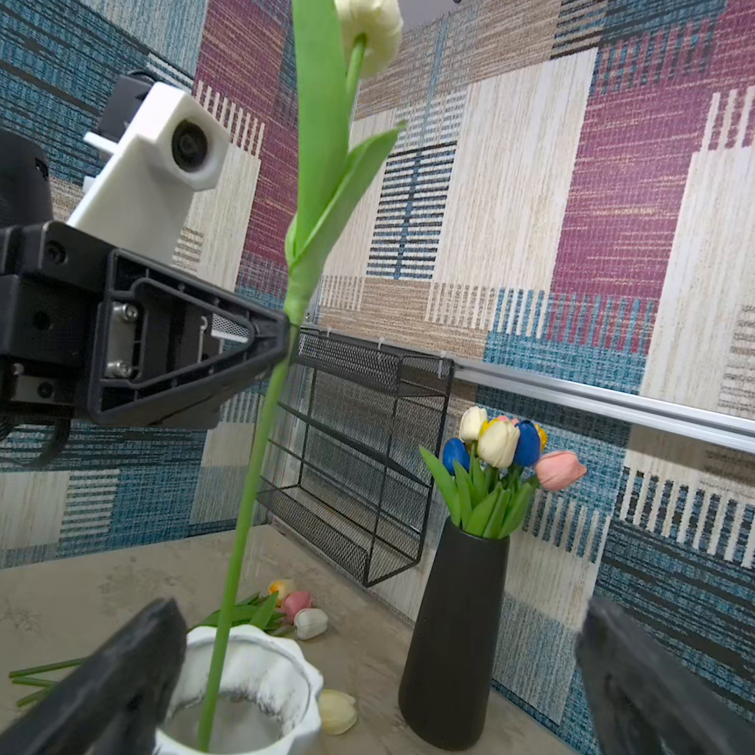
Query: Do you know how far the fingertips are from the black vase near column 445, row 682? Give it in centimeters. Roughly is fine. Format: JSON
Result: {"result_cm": 45}
